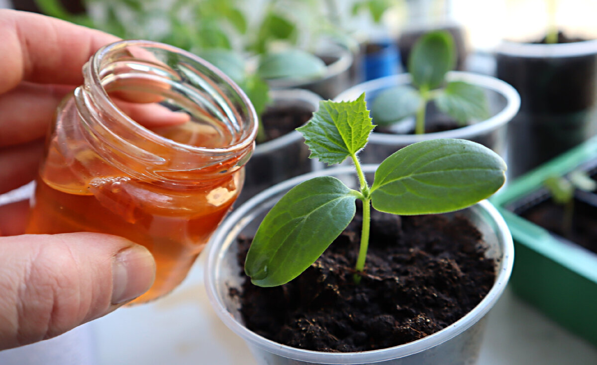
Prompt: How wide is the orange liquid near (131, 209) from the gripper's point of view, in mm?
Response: I'd say 58 millimeters.

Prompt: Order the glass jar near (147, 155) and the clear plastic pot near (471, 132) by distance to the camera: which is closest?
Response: The glass jar is closer.

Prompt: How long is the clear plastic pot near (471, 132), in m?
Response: My estimate is 0.088 meters.

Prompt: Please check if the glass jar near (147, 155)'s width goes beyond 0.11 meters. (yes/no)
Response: no

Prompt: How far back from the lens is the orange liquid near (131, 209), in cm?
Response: 20.3 centimeters.

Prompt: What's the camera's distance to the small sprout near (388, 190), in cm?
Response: That's 18.9 centimeters.

